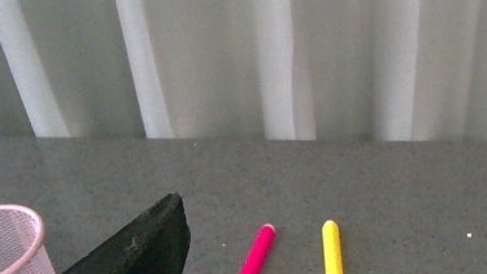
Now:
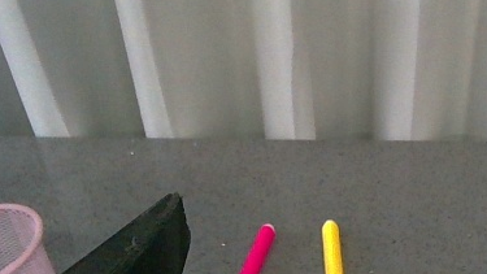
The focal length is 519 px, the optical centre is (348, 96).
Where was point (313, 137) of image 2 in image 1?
[313, 137]
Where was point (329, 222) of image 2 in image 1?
[329, 222]
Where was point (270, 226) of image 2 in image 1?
[271, 226]
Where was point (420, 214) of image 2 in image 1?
[420, 215]
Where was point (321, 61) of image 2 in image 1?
[321, 61]
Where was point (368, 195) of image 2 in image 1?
[368, 195]
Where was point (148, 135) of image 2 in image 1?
[149, 135]
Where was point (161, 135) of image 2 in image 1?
[161, 135]
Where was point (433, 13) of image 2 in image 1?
[433, 14]
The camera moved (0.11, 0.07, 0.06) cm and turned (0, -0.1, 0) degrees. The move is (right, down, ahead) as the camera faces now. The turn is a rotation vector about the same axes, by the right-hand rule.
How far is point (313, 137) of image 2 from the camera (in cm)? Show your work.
Match in image 1: (313, 137)
Lens distortion: small
Without the rotation = (313, 137) rotated by (0, 0.1, 0) degrees = (314, 137)
Disparity in x = 314 - 313 = 1 px, too small to triangulate
Depth by eye ~ 67.5 cm
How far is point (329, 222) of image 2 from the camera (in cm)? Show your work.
Match in image 1: (329, 222)
Lens distortion: small
Without the rotation = (329, 222) rotated by (0, 0.1, 0) degrees = (330, 222)
Disparity in x = 330 - 329 = 1 px, too small to triangulate
Depth by eye ~ 50.1 cm
